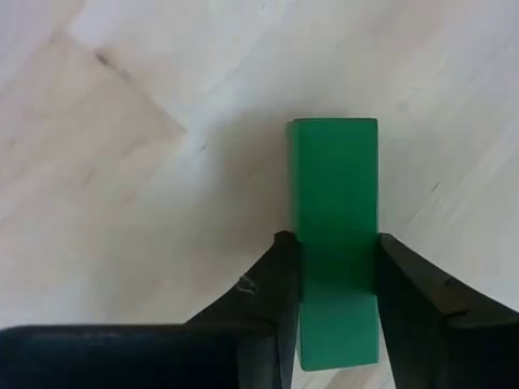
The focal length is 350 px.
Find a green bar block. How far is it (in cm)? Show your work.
Location: (333, 144)
Endpoints: (332, 119), (333, 367)
Size in the image = √((333 - 332)² + (367 - 119)²) = 248 px
True size ≈ 7.2 cm
Distance = focal length × true size / size in the image = 350 × 7.2 / 248 = 10.2 cm
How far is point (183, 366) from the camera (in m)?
0.036
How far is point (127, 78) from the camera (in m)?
0.101
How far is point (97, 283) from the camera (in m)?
0.105
